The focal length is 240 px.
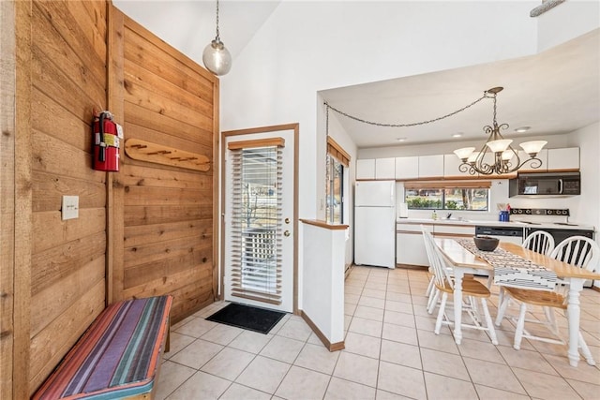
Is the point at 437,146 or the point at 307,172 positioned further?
the point at 437,146

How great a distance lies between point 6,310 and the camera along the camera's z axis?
81cm

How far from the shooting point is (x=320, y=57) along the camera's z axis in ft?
8.79

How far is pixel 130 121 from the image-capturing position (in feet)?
6.86

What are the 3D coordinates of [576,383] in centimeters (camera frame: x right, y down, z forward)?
(200, 133, 175)

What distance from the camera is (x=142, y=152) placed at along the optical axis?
2.16 metres

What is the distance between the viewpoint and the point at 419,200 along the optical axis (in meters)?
5.14

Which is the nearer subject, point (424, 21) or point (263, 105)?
point (424, 21)

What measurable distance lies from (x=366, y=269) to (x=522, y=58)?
3.67 m

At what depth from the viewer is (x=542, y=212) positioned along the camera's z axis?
434 cm

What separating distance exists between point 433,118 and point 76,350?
14.4 ft

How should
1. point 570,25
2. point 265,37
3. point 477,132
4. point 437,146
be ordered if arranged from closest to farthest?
point 570,25 → point 265,37 → point 477,132 → point 437,146

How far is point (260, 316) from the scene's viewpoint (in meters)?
2.69

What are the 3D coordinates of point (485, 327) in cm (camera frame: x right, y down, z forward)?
(191, 131, 249)

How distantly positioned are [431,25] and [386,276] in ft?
11.6

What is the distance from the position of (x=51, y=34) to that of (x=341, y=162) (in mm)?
3518

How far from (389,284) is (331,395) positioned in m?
2.49

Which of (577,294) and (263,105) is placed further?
(263,105)

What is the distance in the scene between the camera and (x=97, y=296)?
5.54 ft

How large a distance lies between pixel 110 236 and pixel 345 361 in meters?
2.12

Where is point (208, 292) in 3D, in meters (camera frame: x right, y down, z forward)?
(-1.12, 1.14, 2.96)

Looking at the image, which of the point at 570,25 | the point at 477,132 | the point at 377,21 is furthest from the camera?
the point at 477,132

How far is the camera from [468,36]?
2.19m
